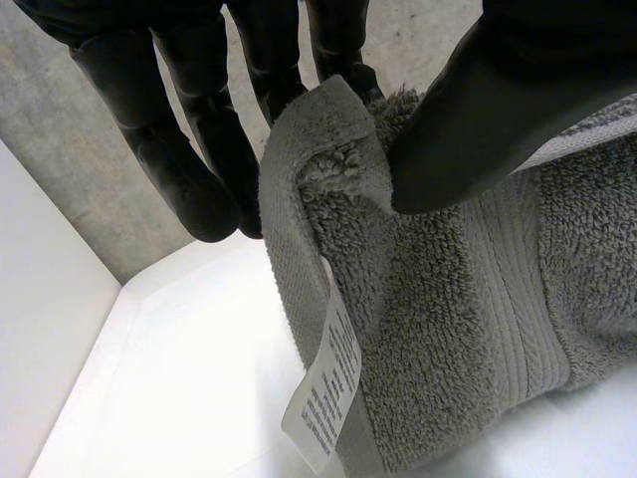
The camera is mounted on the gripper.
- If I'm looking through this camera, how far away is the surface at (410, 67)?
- about 0.725 m
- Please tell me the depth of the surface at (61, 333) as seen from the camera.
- about 0.491 m
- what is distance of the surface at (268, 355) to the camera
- about 0.328 m
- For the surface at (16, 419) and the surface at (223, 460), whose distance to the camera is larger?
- the surface at (16, 419)
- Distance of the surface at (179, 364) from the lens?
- about 0.385 m
